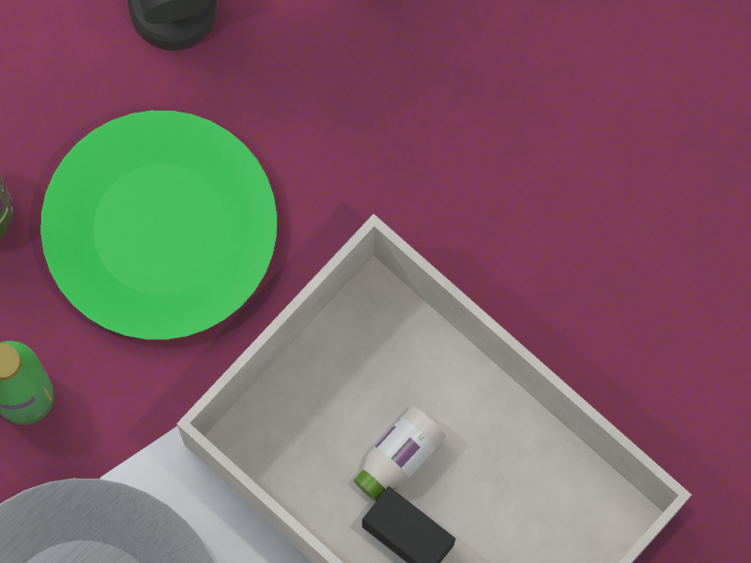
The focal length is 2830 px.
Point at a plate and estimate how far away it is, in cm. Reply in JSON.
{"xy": [159, 224], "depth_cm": 267.2}
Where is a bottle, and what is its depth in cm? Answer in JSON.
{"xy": [399, 453], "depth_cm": 258.3}
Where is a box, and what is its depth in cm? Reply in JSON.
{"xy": [406, 529], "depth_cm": 255.5}
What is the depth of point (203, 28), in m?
2.686
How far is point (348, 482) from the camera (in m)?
2.620
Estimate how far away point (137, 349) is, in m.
2.650
